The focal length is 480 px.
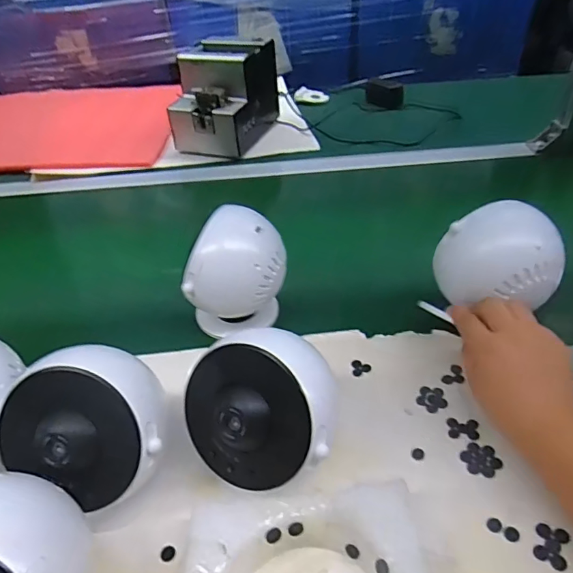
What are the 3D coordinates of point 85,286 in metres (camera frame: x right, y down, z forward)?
(-0.544, 0.001, 1.313)

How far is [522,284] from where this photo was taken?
1.311 feet

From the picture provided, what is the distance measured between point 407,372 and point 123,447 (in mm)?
258

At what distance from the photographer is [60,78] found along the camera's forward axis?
1111mm

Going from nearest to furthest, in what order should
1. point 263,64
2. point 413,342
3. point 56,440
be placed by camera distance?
point 56,440 < point 413,342 < point 263,64

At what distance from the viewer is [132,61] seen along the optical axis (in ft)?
3.623

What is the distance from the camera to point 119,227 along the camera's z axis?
128.7 cm

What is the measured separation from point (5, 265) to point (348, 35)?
100.0 centimetres

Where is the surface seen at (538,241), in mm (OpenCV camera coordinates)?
(207, -37, 398)

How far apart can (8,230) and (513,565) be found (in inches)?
48.84

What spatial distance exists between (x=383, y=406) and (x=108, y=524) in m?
0.235

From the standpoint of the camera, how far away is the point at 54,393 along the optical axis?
0.312 m

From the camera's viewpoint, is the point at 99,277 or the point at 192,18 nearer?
the point at 192,18

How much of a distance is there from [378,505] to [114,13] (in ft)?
3.661

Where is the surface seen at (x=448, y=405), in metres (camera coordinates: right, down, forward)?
(0.140, 0.103, 0.419)

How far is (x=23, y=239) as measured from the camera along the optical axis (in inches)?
47.51

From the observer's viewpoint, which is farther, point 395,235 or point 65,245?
point 65,245

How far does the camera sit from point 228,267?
0.439 metres

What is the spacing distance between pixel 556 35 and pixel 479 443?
4.397ft

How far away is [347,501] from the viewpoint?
1.056 feet

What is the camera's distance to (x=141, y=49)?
108.9 cm

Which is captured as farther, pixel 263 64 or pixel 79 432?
pixel 263 64

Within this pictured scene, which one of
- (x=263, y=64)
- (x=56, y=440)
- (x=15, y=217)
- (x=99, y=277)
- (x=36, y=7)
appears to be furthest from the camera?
(x=99, y=277)
